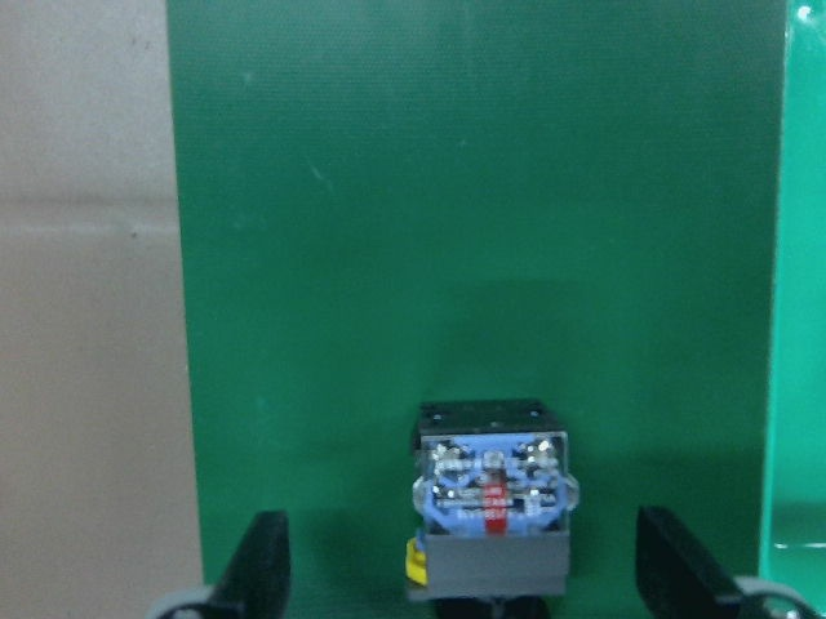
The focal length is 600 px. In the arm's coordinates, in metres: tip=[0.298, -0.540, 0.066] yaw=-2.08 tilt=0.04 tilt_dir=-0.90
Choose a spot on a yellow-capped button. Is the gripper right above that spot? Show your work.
Yellow-capped button: at (416, 562)
Going straight down, the gripper lands at: (459, 525)
Error right in the picture ~ -0.012 m
Error up in the picture ~ -0.003 m
Picture right, in the arm's axes = (cos(yaw), sin(yaw)) = (cos(-2.08), sin(-2.08)) = (-0.487, -0.873)
Picture up, in the arm's axes = (-sin(yaw), cos(yaw)) = (0.873, -0.487)
Move = error right * picture right + error up * picture up = -0.012 * (-0.487, -0.873) + (-0.003) * (0.873, -0.487) = (0.003, 0.012) m
New position = tip + move = (0.298, -0.540) + (0.003, 0.012) = (0.301, -0.528) m
Distance to move = sqrt(0.003**2 + 0.012**2) = 0.012 m
Lined up (within 0.02 m)? 0.012 < 0.02, so yes
